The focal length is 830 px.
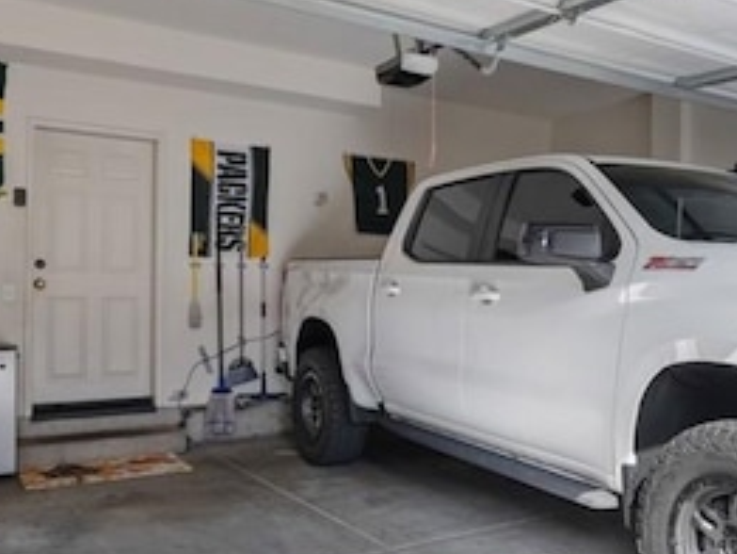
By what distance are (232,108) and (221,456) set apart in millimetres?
2802

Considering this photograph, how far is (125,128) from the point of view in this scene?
268 inches

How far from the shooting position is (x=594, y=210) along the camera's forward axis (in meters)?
3.41

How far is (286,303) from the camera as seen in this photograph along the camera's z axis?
6304mm

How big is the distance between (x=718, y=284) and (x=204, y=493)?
353cm

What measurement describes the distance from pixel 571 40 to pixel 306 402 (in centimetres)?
306

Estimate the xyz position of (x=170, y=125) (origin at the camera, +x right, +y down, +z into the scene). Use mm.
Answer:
(-1459, -1170, 6941)

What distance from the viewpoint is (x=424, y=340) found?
14.1 feet

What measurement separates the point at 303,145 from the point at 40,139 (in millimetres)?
1955

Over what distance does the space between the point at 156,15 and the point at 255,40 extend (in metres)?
0.74

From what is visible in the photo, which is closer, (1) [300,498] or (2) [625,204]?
(2) [625,204]

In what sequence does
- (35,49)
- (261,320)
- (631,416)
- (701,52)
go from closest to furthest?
(631,416) < (701,52) < (35,49) < (261,320)

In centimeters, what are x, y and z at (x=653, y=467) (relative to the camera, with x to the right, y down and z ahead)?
(101, 68, 280)

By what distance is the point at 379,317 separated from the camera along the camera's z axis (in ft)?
15.7

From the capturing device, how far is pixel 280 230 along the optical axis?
24.2 ft

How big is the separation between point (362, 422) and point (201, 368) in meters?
2.07

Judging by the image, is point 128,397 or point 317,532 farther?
point 128,397

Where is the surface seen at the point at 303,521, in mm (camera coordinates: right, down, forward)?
(-304, 1275, 4468)

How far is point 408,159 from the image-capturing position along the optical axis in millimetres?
7963

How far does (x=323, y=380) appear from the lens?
5.57m

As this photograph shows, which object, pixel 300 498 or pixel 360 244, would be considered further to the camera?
pixel 360 244

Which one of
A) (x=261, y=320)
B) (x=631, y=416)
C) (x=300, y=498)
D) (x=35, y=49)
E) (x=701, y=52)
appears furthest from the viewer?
(x=261, y=320)

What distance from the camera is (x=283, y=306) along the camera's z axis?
6.51 metres
